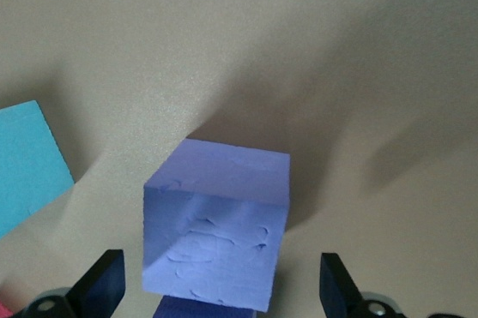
- After swapping the positions of the purple block at (217, 197) and the light blue block at (16, 169) in an editor, which side of the purple block at (217, 197) is the light blue block at (16, 169) on, right or left?
1) right 2) left
- 1
- To slide the light blue block at (16, 169) away from the centre of the photo, which side of it should I push, right or left?
1) left 2) right
- 2
